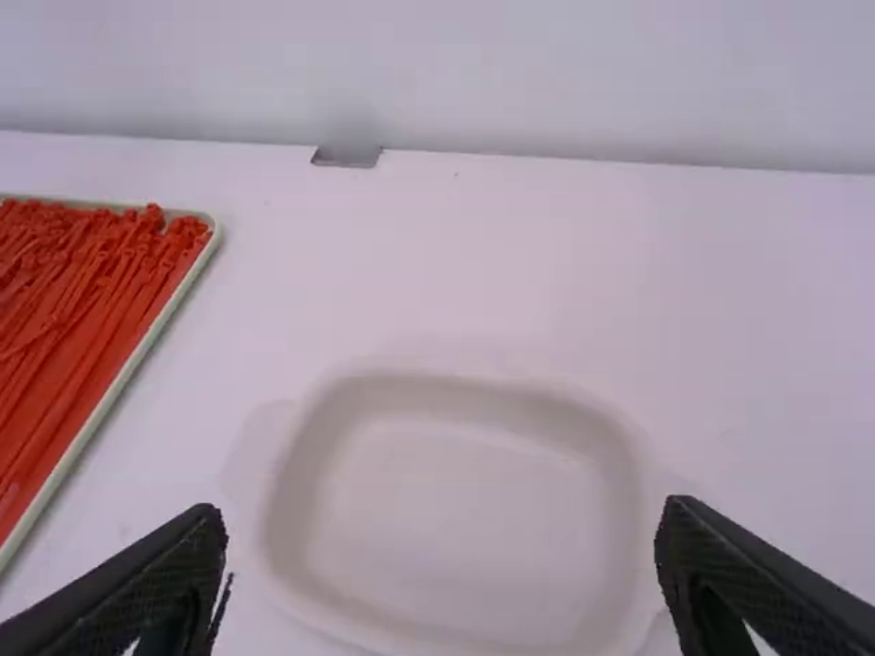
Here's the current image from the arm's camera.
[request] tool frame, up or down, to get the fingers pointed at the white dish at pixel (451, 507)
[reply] down
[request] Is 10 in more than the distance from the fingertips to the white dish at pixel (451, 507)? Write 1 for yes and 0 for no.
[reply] 1
